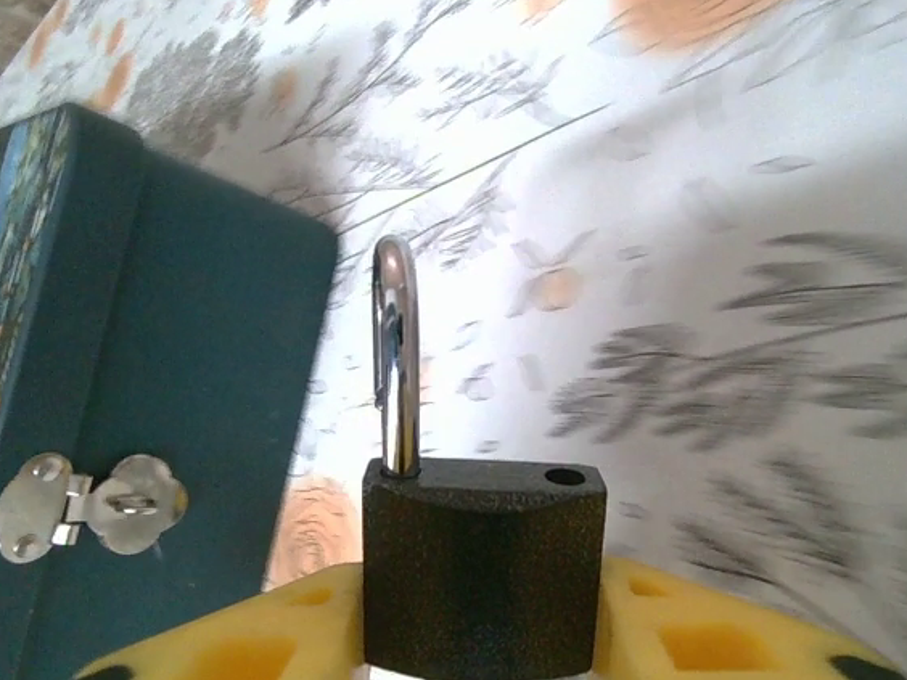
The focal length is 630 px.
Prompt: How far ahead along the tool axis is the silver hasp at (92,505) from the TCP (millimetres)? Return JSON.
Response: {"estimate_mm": 38}

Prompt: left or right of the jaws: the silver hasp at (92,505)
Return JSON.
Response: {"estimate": "left"}

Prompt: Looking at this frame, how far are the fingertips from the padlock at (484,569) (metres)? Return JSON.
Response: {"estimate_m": 0.015}

